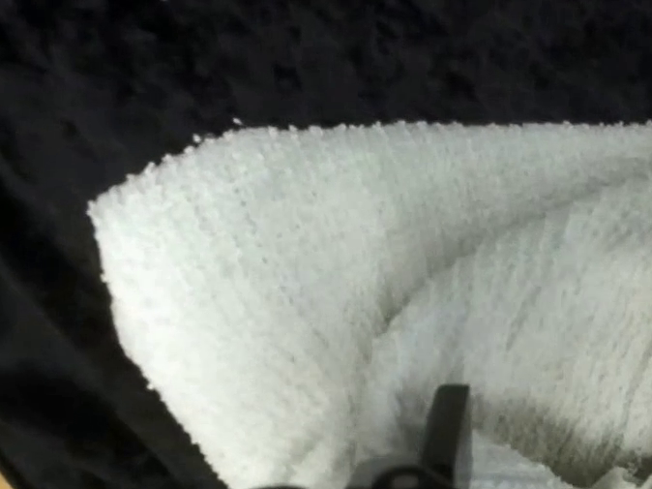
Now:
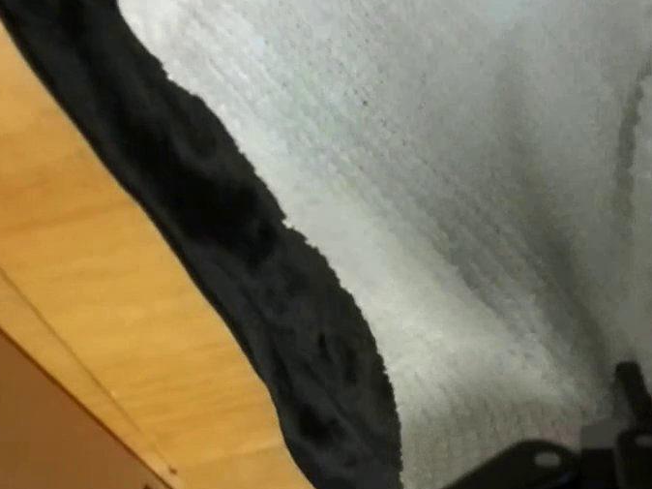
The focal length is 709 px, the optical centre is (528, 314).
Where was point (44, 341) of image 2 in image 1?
out of view
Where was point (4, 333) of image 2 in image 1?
out of view
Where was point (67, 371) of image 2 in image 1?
out of view
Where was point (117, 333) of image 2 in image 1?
out of view
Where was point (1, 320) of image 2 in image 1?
out of view
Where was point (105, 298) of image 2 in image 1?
out of view
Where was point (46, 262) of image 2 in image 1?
out of view
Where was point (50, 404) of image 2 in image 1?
out of view
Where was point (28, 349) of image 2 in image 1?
out of view
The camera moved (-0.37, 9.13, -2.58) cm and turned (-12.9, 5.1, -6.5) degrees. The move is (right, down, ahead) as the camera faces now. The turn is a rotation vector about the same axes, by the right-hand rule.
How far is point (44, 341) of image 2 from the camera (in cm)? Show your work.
Match in image 1: out of view, so can't triangulate
Depth ≈ 34.2 cm
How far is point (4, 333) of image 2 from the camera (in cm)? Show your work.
Match in image 1: out of view, so can't triangulate
Depth ≈ 33.8 cm
